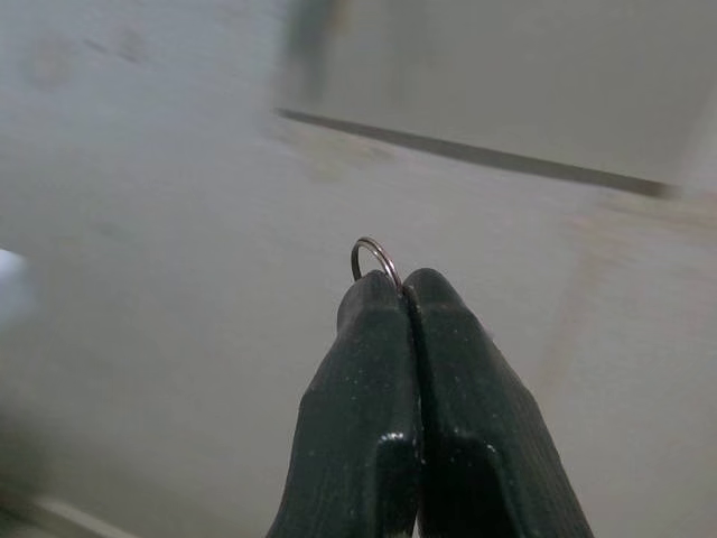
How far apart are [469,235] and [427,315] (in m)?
0.29

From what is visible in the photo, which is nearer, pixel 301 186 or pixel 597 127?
pixel 597 127

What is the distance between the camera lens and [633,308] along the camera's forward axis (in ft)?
1.09

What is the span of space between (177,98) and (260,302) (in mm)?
198

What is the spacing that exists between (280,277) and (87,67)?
25.7 cm

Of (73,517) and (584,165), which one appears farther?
(73,517)

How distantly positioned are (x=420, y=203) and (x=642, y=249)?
0.517 ft

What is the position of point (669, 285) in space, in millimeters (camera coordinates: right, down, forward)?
(217, 15, 316)

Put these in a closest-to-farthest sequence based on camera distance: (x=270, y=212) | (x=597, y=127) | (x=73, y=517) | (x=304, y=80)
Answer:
(x=597, y=127)
(x=304, y=80)
(x=270, y=212)
(x=73, y=517)

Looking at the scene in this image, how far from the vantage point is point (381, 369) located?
6.3 centimetres

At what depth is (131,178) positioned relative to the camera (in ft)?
1.45

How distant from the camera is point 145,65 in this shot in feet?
1.27

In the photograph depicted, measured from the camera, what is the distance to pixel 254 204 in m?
0.40

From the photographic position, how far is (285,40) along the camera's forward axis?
13.16 inches

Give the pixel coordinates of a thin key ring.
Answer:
(375, 259)

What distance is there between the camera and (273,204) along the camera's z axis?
397mm

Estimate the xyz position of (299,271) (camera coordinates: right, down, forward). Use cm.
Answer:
(-5.4, 0.7, 41.5)

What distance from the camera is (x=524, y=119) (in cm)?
30.2
